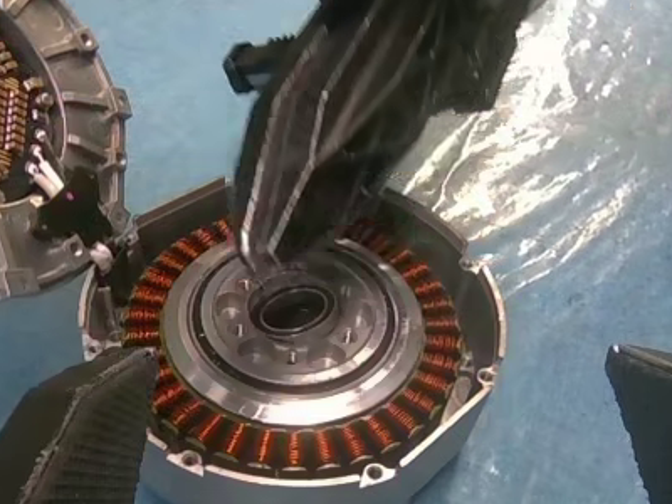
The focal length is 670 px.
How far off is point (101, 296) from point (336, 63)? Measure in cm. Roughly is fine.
7 cm
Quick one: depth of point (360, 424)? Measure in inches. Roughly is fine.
5 in
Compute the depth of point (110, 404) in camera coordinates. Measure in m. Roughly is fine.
0.08 m
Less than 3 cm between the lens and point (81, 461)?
No
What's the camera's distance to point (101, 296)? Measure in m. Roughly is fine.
0.14 m
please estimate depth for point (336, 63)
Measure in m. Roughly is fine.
0.13 m
